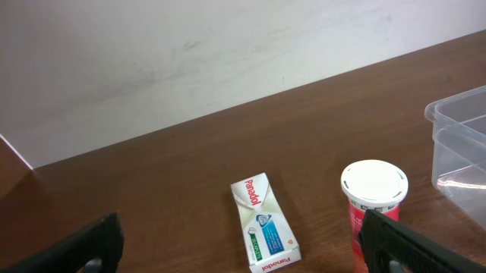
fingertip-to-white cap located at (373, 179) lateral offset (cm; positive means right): +7.7
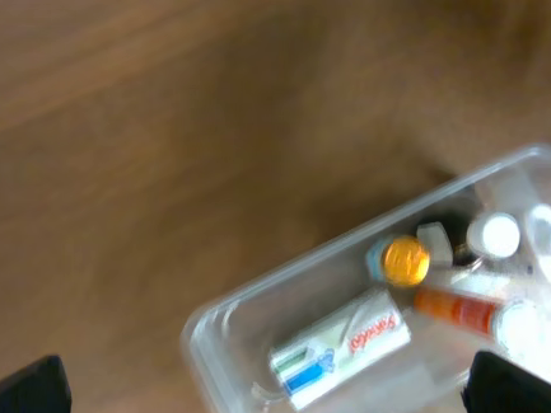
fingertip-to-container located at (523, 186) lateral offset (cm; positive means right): +21.7
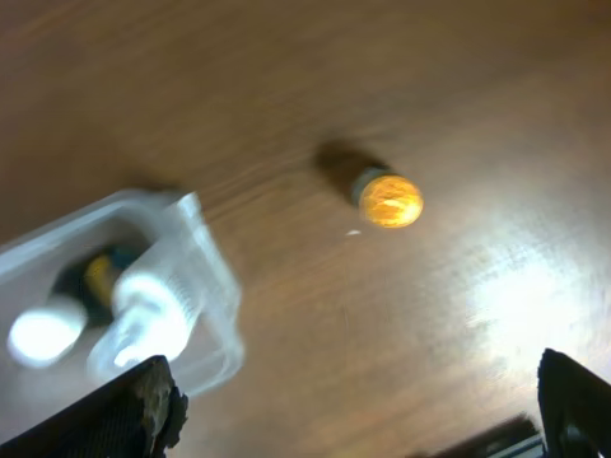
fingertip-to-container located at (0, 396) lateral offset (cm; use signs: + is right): -29.9
